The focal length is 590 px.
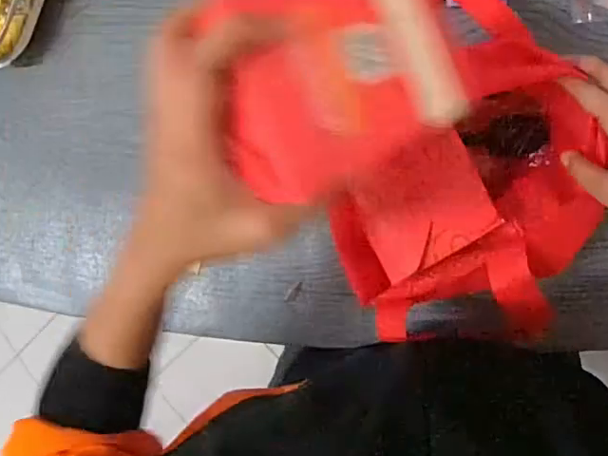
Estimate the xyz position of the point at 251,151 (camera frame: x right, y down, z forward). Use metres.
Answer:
(-0.021, -0.031, 0.233)

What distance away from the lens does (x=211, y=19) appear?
0.731 feet

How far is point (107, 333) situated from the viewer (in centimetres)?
30.2

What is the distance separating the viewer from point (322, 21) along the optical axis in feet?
0.765

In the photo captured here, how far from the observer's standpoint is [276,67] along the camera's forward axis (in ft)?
0.741

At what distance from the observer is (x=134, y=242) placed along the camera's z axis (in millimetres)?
273

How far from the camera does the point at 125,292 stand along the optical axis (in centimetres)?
28.7

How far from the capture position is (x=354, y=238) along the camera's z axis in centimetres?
42.1

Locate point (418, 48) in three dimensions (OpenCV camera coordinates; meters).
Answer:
(0.053, -0.081, 0.254)

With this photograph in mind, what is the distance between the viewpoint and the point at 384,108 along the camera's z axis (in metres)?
0.245

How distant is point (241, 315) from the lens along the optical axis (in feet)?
1.777
